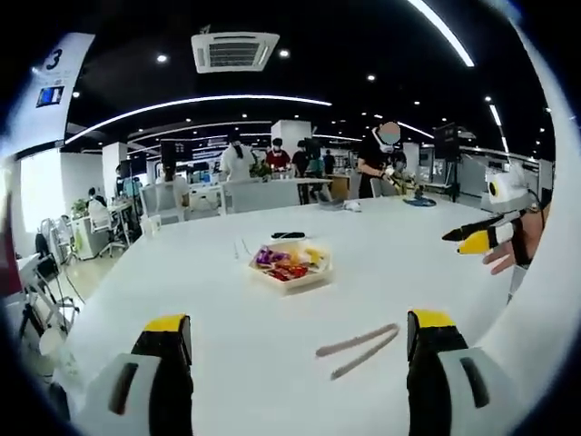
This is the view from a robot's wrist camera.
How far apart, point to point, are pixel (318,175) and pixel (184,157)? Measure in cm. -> In the real scene, pixel (318,175) and pixel (184,157) are separated by 285.2 centimetres, point to point.
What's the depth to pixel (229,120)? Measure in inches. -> The depth of pixel (229,120) is 190.3 inches.
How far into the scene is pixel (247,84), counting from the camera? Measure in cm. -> The depth of pixel (247,84) is 309.1 centimetres.
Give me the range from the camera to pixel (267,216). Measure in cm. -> Along the camera's viewing axis, pixel (267,216) is 101.4 centimetres out.
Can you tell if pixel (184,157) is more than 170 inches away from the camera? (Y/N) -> N
